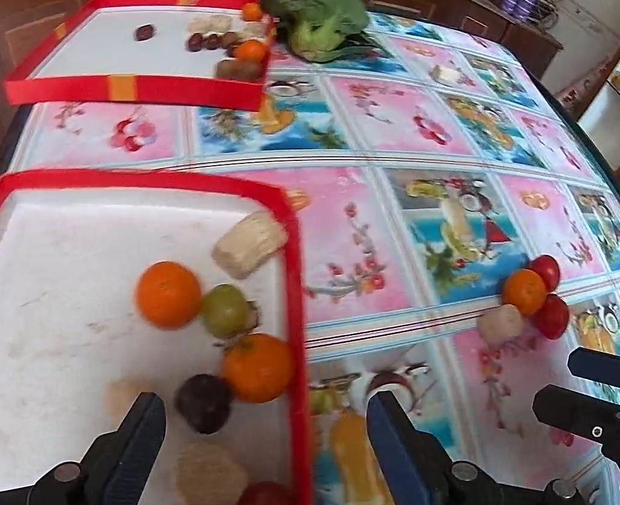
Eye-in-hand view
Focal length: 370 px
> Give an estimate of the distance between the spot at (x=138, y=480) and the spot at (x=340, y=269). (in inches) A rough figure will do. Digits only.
7
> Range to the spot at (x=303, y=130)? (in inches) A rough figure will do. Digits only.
12
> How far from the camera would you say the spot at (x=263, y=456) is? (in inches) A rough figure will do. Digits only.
6
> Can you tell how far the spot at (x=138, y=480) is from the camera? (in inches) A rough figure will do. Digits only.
3
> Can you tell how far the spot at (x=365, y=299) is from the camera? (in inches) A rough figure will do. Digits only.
9
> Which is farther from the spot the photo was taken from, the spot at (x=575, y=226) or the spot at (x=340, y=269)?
spot at (x=575, y=226)
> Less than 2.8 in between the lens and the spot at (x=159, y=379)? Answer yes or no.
No
